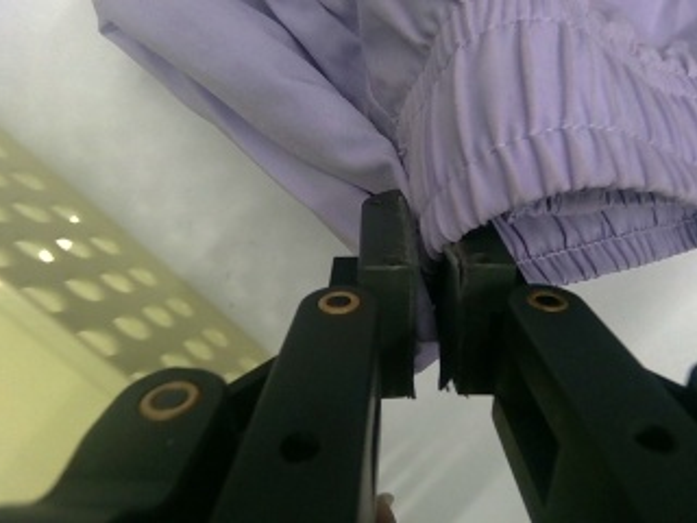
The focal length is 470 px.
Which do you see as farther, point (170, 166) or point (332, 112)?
point (170, 166)

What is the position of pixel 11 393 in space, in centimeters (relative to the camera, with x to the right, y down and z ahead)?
(-12.3, 4.8, 18.5)

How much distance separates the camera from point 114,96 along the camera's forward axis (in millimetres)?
173

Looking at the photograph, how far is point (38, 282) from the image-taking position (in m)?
0.112

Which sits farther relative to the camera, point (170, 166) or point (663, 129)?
point (170, 166)

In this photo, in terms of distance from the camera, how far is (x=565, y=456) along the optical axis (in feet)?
0.192

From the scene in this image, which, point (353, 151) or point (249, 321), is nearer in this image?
point (353, 151)

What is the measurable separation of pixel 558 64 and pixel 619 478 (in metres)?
0.073

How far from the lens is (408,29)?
0.105 m

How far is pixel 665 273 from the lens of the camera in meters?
0.168

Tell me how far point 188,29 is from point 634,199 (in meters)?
0.116

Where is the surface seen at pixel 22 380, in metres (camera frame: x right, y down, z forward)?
(-0.119, 0.044, 0.184)

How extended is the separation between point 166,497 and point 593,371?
0.053m

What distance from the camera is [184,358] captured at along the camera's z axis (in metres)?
0.132

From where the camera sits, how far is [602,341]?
0.067 metres

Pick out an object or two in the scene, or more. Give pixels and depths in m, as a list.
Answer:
- purple shorts (584, 99): 0.085 m

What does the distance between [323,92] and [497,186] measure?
5.5cm

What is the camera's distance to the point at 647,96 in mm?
89
